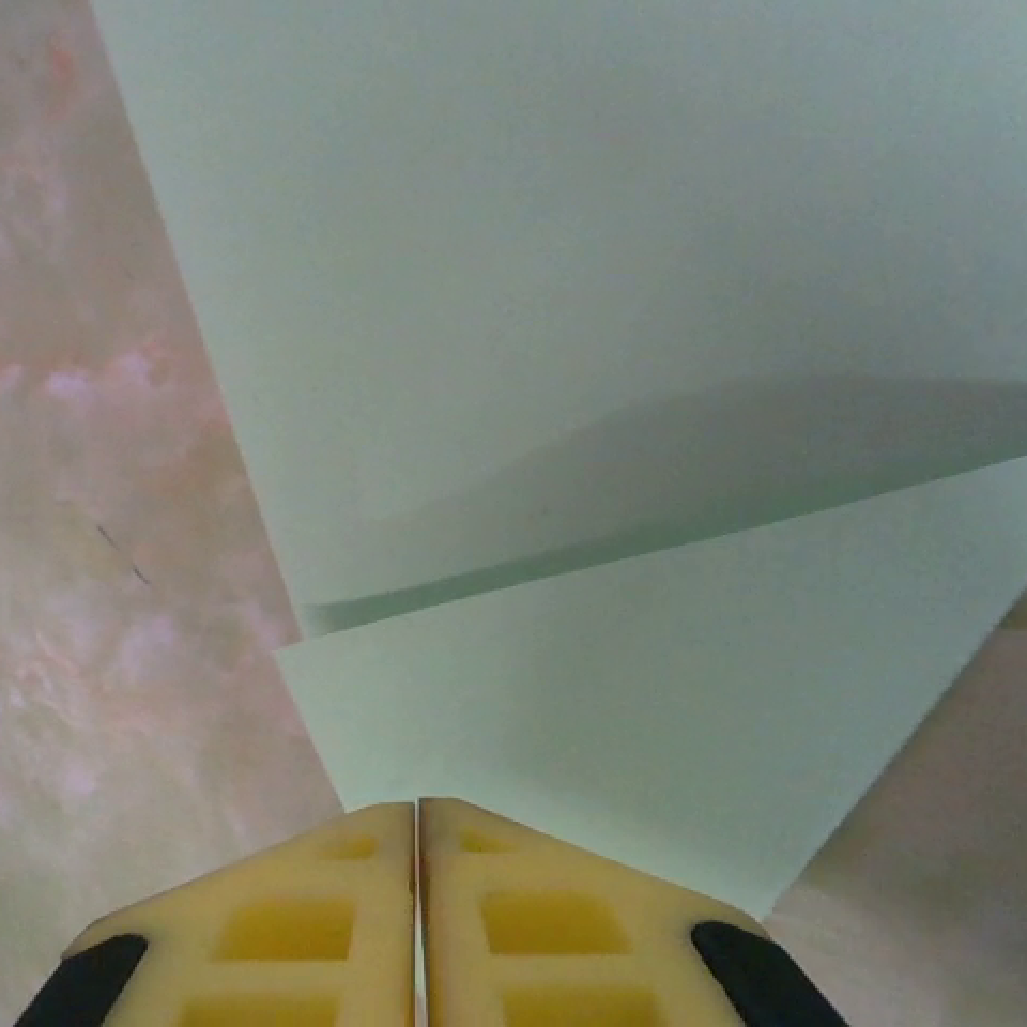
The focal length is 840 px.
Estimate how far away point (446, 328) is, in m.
0.11
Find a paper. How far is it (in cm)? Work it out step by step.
Position in the image: (683, 711)
Edges: (678, 547), (770, 908)
Size in the image = √((770 − 678)² + (908 − 547)²) = 373 px
Actual size ≈ 4.4 cm
Depth = focal length × actual size ÷ size in the image = 840 × 4.4 ÷ 373 = 9.9 cm
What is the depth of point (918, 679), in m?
0.08
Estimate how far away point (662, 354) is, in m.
0.09
